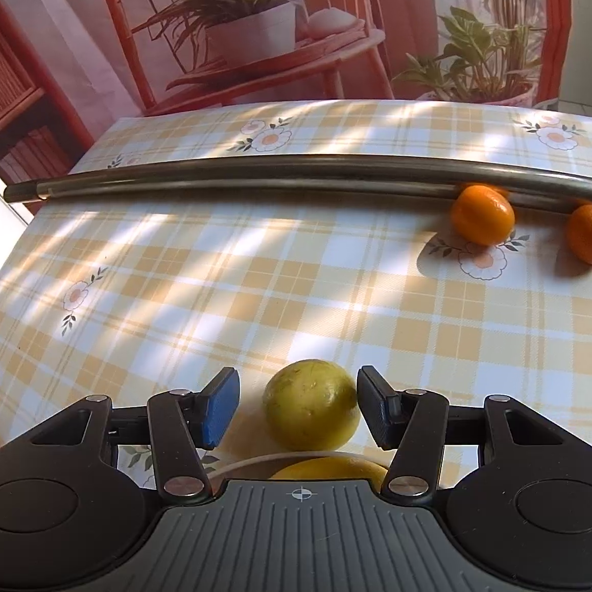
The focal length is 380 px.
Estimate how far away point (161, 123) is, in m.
0.447
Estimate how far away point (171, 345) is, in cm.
24.0
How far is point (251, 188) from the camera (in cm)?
29.4
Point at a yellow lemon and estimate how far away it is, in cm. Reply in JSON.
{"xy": [310, 399], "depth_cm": 15.6}
